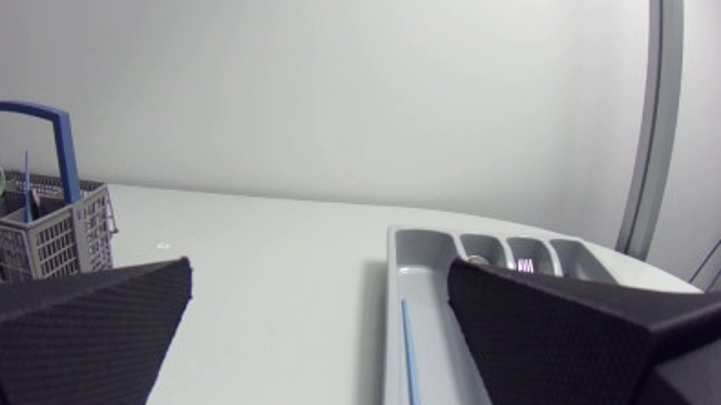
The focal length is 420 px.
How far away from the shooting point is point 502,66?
0.768 m

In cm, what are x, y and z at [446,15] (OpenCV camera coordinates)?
(17.2, -35.6, 73.1)

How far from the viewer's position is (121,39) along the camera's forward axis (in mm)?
701

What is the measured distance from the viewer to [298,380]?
0.329 m

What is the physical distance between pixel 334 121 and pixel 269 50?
0.613 feet

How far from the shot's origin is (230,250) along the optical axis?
1.819ft

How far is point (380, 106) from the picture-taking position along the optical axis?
2.561ft

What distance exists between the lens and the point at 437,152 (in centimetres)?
81.5

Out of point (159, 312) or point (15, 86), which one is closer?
point (159, 312)

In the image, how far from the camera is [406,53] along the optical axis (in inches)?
29.58

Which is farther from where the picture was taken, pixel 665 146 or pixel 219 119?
pixel 219 119

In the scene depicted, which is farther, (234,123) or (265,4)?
(234,123)

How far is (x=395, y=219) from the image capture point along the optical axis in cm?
74.1

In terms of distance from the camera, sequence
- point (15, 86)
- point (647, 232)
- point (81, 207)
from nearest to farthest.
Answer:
point (81, 207)
point (647, 232)
point (15, 86)

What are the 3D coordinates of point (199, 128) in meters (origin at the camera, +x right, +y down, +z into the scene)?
(-0.318, -0.144, 0.772)

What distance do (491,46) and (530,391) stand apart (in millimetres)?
794

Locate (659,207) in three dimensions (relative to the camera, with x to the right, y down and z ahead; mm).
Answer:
(535, 22, 600)

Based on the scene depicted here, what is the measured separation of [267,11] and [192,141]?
0.298 metres

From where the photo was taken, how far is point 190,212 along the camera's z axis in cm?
67.9

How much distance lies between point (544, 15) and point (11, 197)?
0.943m

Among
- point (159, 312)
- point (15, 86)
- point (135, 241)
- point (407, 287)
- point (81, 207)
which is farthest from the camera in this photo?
point (15, 86)

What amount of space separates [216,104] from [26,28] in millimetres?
536

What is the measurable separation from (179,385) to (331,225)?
42.0 cm
